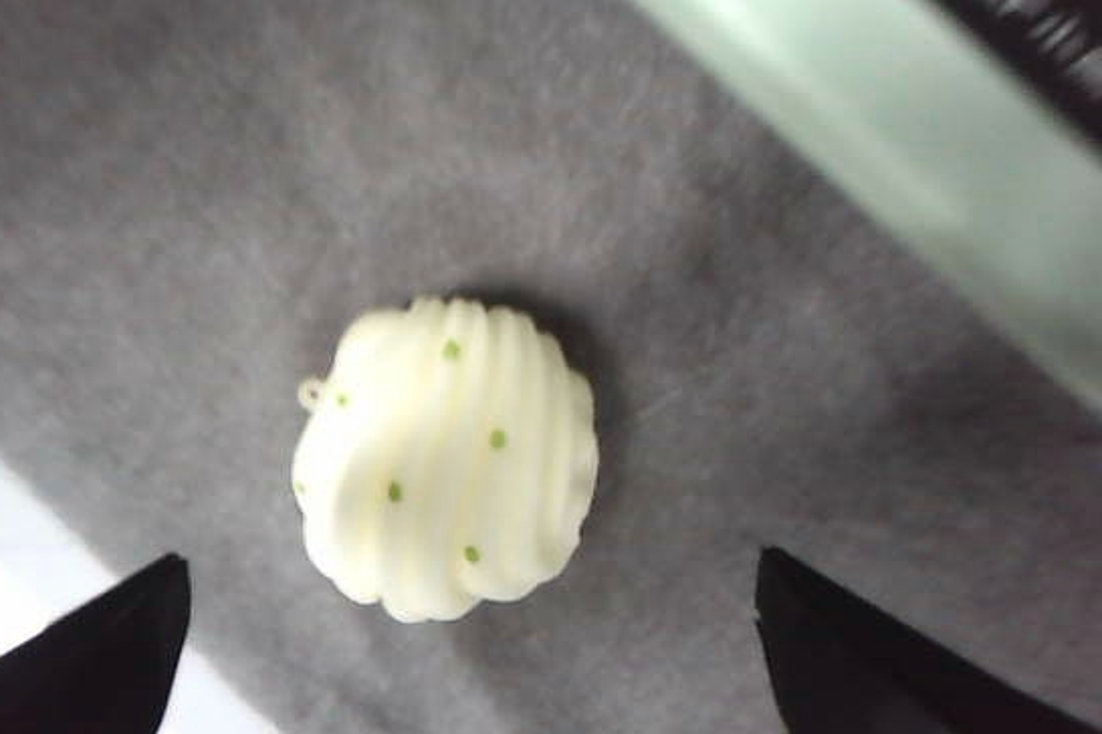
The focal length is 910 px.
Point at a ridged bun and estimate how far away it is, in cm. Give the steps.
Position in the image: (447, 456)
Endpoints: (445, 301), (445, 620)
Size in the image = 620 - 301 = 319 px
Physical size ≈ 5.5 cm
Distance = focal length * physical size / size in the image = 910 * 5.5 / 319 = 15.7 cm
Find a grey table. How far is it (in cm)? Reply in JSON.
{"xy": [73, 188], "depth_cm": 18.1}
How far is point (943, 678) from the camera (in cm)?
8.7
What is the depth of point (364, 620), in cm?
18.1
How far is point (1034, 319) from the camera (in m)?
0.114
